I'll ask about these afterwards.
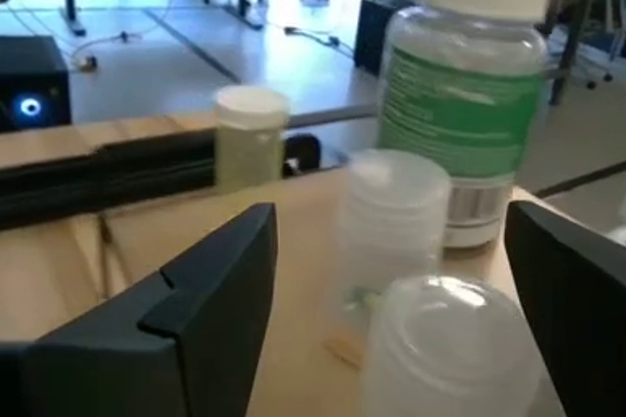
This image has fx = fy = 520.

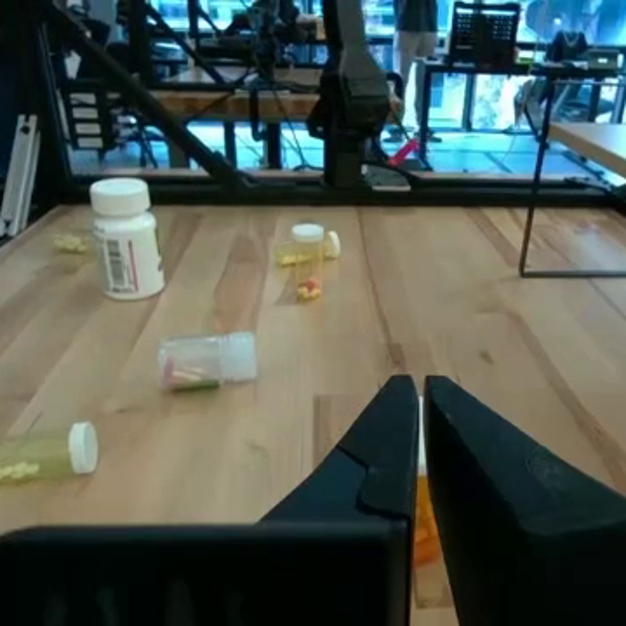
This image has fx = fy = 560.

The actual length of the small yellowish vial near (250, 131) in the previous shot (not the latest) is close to 36 mm.
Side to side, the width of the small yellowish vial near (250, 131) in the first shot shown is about 24 mm.
